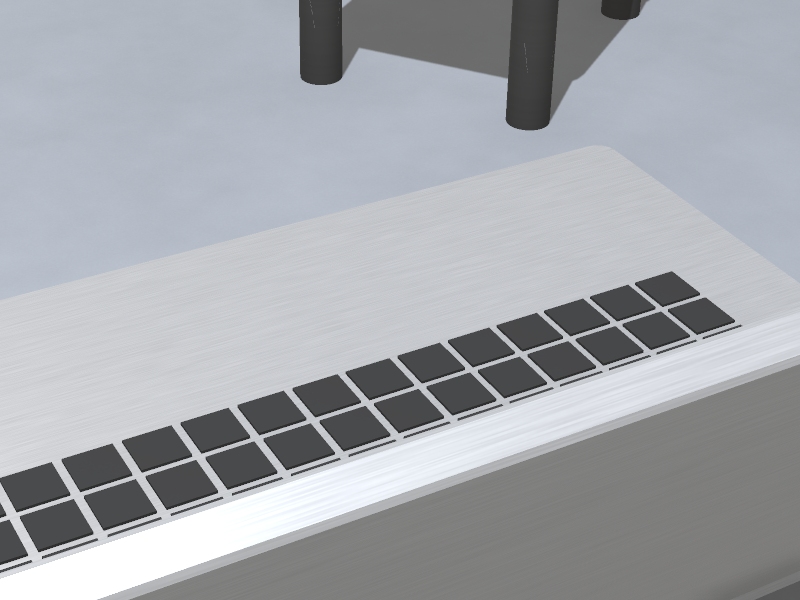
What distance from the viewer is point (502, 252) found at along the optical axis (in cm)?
59.1

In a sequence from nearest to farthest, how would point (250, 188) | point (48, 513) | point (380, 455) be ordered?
1. point (380, 455)
2. point (48, 513)
3. point (250, 188)

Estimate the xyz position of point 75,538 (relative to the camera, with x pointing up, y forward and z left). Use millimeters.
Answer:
(-66, 458, 90)

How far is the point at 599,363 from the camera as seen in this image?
534 millimetres

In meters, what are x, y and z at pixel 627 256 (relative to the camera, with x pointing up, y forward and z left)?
(0.016, 0.590, -0.082)

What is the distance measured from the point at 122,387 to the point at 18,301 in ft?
0.210

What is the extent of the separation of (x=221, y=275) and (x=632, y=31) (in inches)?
11.71

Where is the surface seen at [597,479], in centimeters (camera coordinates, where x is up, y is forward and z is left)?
(-2.7, 24.3, -2.9)

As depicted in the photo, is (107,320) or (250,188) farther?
(250,188)

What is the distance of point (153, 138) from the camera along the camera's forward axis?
2.247ft

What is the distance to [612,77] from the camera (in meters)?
0.742

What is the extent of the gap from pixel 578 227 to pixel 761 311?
79mm

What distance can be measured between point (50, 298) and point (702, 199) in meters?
0.258

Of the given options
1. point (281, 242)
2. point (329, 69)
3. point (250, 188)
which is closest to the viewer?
point (281, 242)

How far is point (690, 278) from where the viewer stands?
57.8 centimetres

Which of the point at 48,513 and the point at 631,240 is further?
the point at 631,240

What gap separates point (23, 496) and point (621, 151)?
313mm

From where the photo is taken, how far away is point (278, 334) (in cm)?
54.5

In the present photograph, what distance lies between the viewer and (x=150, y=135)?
2.254 ft

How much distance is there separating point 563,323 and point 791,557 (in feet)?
0.480

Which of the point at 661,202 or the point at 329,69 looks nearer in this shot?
the point at 661,202

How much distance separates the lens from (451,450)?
211 mm

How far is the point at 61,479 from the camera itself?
0.479 meters
